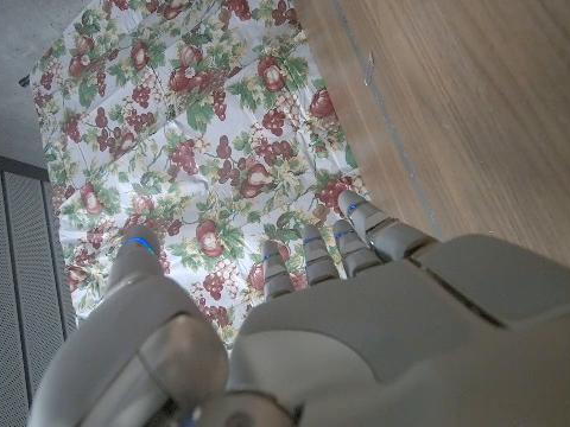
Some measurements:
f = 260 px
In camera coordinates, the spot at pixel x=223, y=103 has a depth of 26.9 inches.
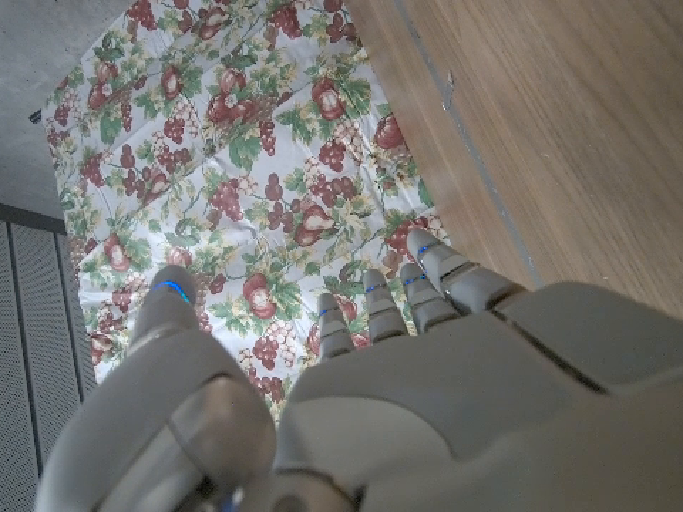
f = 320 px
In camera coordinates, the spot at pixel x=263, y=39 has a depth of 29.5 inches.
